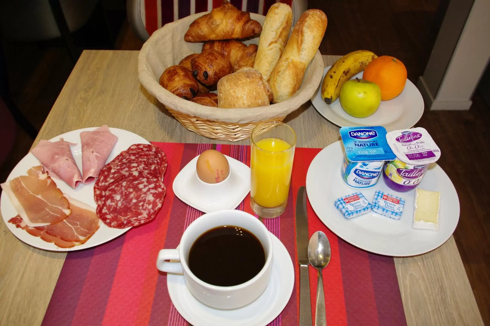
estimated depth of the white round plate at (375,223): 61.8 cm.
the white coffee cup at (215,290) camera range: 48.5 cm.
the white plate with fruit at (366,103) distance from viewpoint: 76.2 cm.
